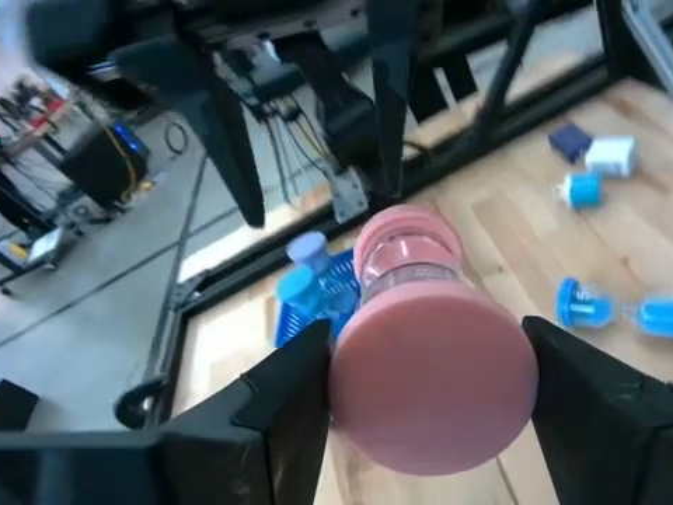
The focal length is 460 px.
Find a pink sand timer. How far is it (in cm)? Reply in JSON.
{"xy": [418, 330], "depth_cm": 8.9}
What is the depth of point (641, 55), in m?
0.573
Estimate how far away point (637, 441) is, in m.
0.064
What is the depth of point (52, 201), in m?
4.151
